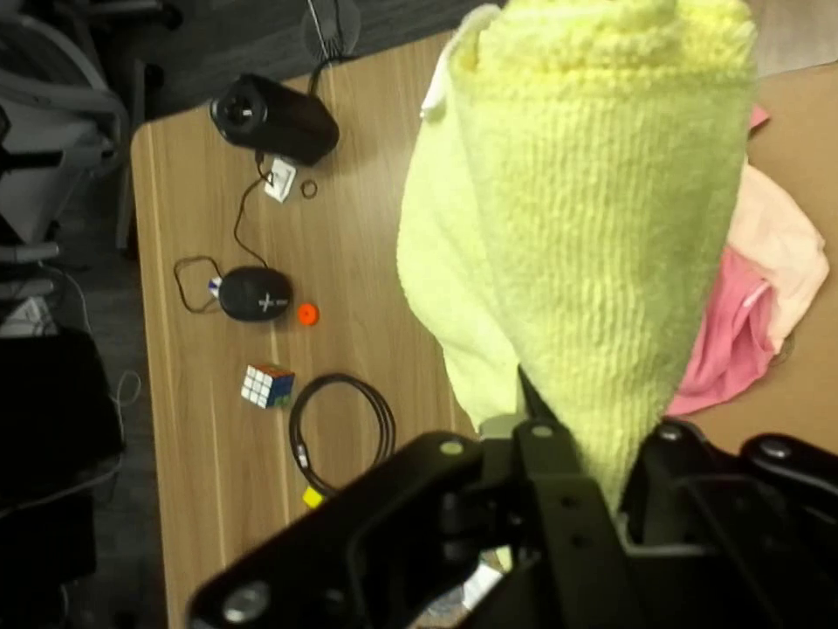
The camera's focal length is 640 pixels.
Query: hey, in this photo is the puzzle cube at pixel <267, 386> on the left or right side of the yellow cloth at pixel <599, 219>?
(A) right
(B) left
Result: B
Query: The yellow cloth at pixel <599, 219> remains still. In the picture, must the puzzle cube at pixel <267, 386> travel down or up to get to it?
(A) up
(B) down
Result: A
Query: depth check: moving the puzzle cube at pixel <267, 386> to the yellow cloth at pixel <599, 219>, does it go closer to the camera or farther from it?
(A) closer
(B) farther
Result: A
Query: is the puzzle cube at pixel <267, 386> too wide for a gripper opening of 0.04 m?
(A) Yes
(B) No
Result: A
